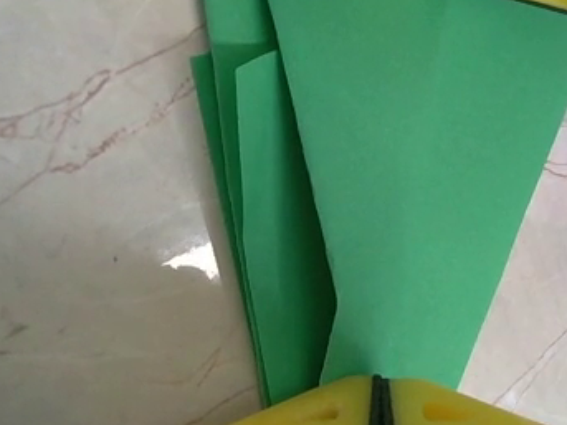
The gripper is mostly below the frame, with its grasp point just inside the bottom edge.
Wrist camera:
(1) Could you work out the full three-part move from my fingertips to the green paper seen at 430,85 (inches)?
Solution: 0.3 inches to the right; 1.6 inches up; 1.1 inches forward.
